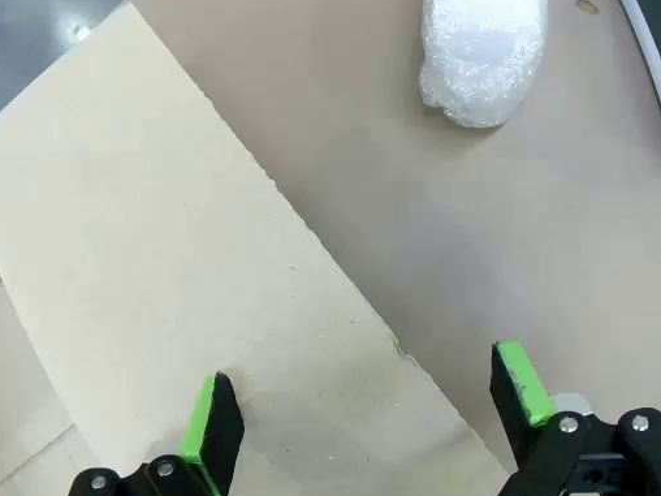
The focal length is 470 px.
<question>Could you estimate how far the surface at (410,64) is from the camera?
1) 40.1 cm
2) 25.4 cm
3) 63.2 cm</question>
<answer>2) 25.4 cm</answer>
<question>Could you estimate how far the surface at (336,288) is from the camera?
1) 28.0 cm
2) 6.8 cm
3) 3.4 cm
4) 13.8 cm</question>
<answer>4) 13.8 cm</answer>
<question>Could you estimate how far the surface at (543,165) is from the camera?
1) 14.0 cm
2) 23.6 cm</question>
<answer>2) 23.6 cm</answer>
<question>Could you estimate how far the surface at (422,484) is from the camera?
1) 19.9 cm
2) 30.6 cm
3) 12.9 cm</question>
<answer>3) 12.9 cm</answer>
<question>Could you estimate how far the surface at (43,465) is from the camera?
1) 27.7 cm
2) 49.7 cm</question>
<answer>1) 27.7 cm</answer>
